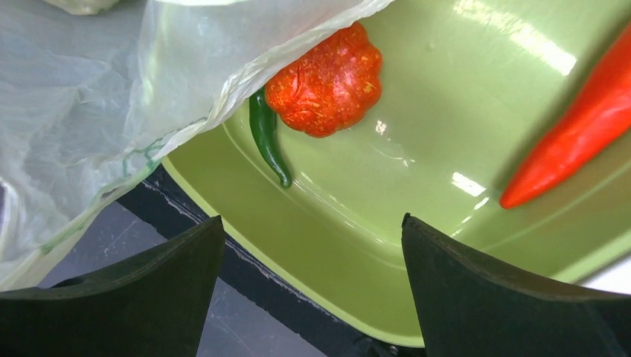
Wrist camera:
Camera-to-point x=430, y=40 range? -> It's 22.4 cm away.
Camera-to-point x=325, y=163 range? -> It's 28.2 cm away.
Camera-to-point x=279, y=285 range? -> It's 35.0 cm away.
